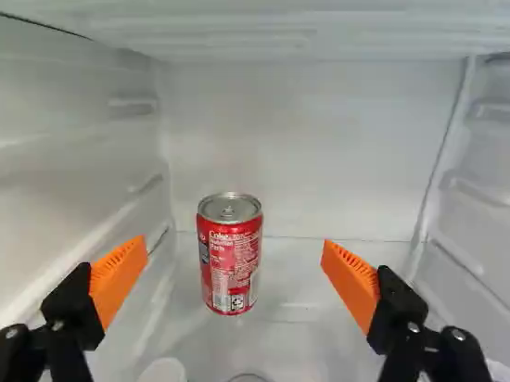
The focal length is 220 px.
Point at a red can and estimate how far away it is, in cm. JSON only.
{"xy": [229, 216], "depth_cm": 17.5}
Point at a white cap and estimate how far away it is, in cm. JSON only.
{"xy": [163, 380], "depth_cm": 18.8}
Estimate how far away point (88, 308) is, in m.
0.104
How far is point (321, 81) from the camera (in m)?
0.264
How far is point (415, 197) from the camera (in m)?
0.304
